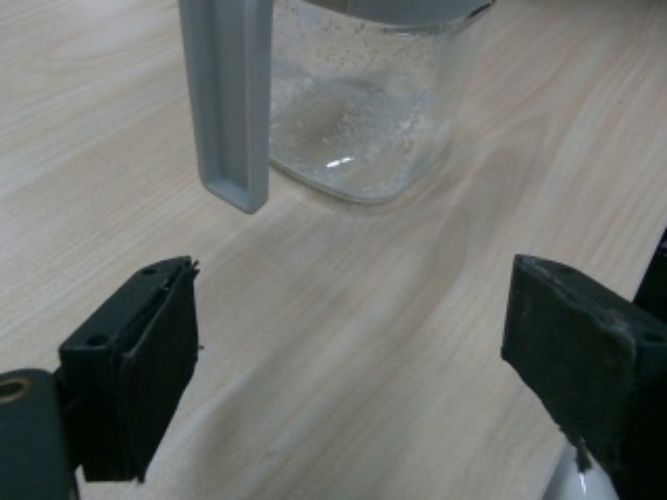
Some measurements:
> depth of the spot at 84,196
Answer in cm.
16.1 centimetres.
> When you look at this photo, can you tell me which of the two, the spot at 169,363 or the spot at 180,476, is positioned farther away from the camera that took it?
The spot at 180,476.
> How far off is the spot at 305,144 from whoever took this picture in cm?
15.5 centimetres.
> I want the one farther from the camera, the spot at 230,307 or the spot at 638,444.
The spot at 230,307.
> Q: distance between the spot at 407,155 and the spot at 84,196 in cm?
11.6 centimetres.
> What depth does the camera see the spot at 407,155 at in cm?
15.2 centimetres.
